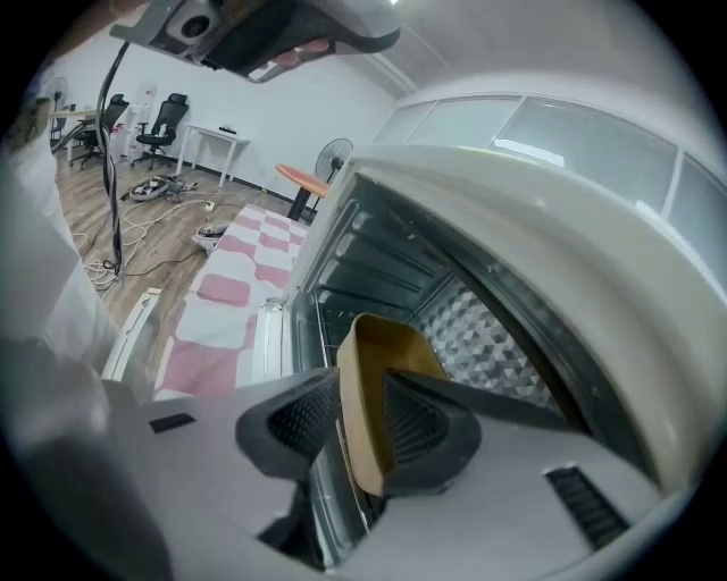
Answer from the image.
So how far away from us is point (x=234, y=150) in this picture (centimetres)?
181.9 centimetres
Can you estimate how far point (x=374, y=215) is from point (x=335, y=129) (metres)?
3.058 metres
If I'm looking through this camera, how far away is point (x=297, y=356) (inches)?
7.8 inches
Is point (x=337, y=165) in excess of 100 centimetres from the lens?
Yes
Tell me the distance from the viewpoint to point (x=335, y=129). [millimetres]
2083 millimetres
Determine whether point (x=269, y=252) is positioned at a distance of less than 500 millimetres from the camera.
Yes
